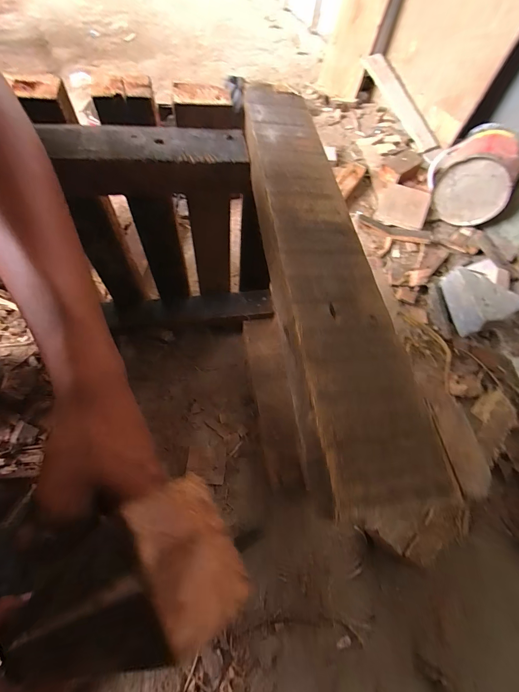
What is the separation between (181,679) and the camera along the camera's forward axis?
376mm

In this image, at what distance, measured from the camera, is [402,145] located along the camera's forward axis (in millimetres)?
872

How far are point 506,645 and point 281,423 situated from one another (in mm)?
426

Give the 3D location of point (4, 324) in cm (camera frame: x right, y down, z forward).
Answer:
(-48.2, -4.1, 56.8)

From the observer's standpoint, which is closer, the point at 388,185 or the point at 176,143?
the point at 176,143

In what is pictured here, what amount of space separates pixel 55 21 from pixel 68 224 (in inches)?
71.69

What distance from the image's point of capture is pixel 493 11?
2.308 ft

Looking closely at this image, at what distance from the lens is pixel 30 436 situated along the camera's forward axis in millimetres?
487

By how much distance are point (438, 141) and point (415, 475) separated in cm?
110.0

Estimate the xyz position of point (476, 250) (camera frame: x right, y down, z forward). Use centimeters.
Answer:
(51.6, -22.8, 71.6)

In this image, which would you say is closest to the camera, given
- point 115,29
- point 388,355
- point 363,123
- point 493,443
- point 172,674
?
point 388,355

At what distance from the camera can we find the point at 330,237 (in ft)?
0.69

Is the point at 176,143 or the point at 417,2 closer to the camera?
the point at 176,143

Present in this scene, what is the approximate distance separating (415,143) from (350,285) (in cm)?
100.5

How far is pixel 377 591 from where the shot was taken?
424 mm

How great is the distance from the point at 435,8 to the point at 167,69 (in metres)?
0.91

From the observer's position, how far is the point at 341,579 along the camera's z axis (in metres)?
0.43

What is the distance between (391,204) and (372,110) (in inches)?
18.53

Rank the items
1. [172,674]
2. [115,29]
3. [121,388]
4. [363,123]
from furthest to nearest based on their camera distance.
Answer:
[115,29] → [363,123] → [172,674] → [121,388]

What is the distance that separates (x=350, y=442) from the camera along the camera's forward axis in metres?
0.14

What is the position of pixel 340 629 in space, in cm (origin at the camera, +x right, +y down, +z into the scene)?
(11.0, 38.5, 40.7)

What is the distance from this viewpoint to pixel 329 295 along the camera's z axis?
0.606 ft
